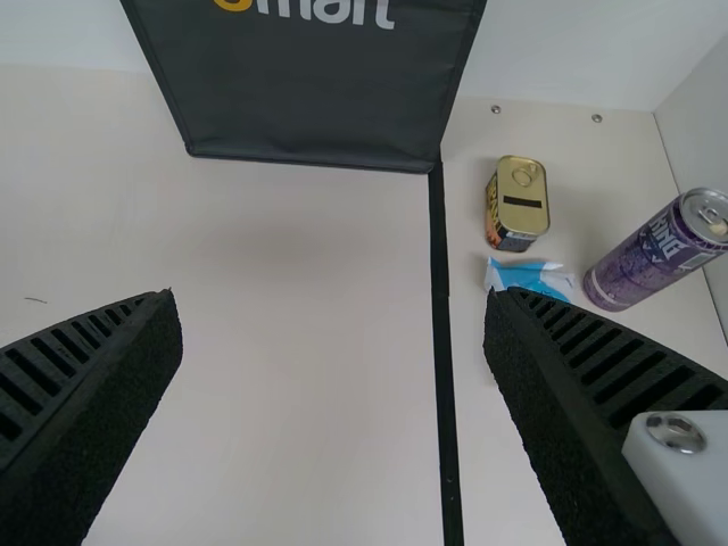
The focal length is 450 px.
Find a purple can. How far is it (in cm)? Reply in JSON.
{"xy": [654, 254], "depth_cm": 38.4}
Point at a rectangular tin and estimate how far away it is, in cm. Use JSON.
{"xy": [518, 205], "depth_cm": 47.2}
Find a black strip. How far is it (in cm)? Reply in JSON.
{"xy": [443, 342], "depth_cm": 45.1}
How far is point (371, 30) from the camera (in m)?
0.373
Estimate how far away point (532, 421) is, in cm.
8.5
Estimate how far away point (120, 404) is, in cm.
8.3
